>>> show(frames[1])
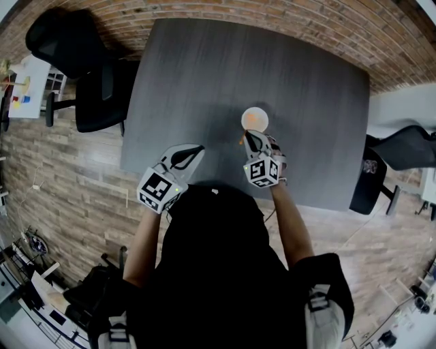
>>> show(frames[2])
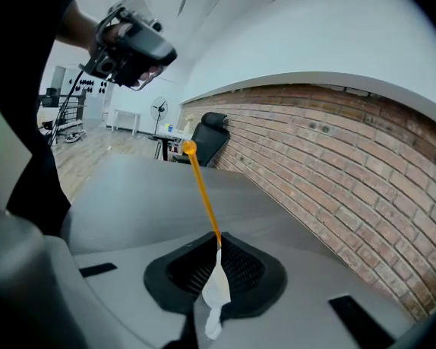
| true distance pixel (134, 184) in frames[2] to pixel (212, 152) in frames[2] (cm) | 81.9 |
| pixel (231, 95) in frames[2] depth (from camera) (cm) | 112.7 |
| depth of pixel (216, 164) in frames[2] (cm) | 119.2 |
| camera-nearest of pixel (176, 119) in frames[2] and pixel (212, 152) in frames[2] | pixel (212, 152) in frames[2] |
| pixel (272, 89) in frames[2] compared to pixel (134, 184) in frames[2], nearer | pixel (134, 184) in frames[2] |
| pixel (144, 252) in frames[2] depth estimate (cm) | 17.0 |
